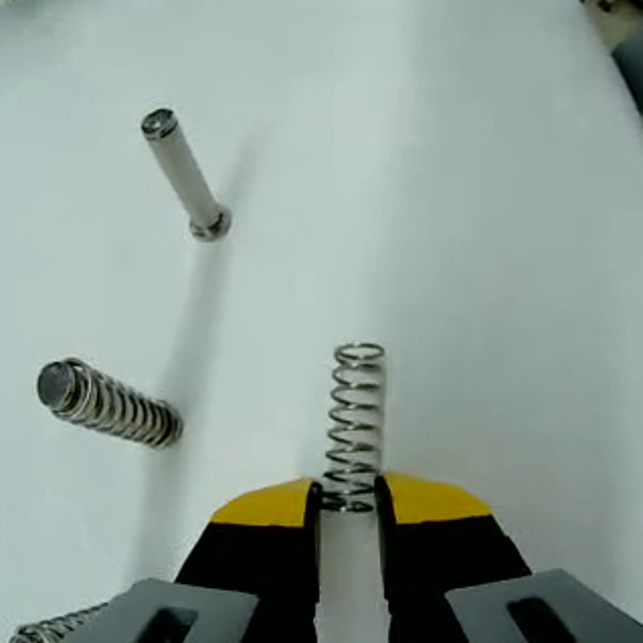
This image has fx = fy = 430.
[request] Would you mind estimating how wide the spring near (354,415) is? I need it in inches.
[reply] 0.6 inches.
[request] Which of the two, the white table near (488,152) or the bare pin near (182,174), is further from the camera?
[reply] The white table.
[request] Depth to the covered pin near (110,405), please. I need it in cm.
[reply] 9.8 centimetres.
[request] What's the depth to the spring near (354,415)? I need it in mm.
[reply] 134 millimetres.
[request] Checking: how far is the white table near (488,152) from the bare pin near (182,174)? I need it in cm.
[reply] 13.0 centimetres.
